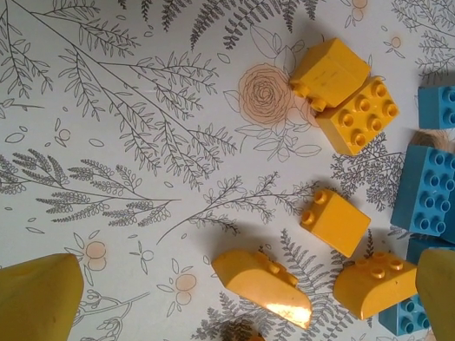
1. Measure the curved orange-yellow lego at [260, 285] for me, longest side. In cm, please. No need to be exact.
6 centimeters
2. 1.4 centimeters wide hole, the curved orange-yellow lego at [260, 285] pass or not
no
